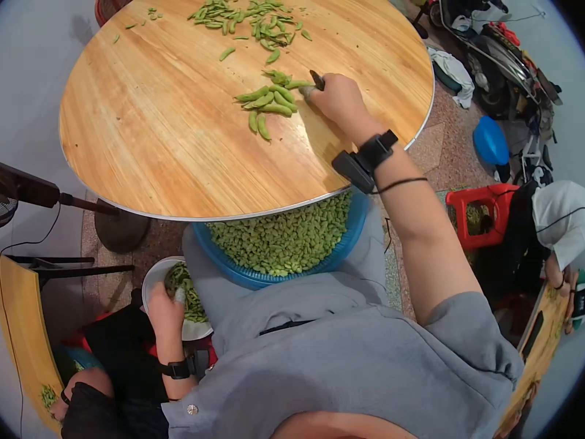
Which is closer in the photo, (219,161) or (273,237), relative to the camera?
(219,161)

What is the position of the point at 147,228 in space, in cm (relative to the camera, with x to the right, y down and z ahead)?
(-77.8, 5.7, 103.2)

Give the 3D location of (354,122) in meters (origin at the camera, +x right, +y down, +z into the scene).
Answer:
(0.090, -0.137, 0.290)

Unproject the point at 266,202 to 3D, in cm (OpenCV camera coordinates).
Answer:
(-4.0, -2.7, 34.1)

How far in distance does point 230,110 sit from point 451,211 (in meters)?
1.467

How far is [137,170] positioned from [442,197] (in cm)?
152.7

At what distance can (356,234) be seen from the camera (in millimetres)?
521

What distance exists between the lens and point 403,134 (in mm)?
382

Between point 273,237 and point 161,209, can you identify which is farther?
point 273,237

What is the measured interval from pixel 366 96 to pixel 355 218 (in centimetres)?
28.5

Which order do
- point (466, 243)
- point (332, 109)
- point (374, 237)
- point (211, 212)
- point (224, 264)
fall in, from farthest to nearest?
point (466, 243)
point (374, 237)
point (224, 264)
point (211, 212)
point (332, 109)

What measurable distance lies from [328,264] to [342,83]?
0.376m

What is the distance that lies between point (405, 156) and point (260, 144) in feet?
0.740

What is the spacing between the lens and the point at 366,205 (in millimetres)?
523

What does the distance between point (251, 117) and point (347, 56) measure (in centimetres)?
27.3

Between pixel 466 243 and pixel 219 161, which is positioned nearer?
pixel 219 161

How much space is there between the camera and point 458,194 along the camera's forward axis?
3.736ft

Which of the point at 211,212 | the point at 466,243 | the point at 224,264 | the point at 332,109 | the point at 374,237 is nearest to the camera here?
the point at 332,109

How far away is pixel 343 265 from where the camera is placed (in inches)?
19.57

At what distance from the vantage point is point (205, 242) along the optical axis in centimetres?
48.7

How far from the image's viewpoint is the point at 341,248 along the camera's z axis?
52.6 cm

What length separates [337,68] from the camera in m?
0.384

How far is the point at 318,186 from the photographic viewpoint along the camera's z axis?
35.0cm
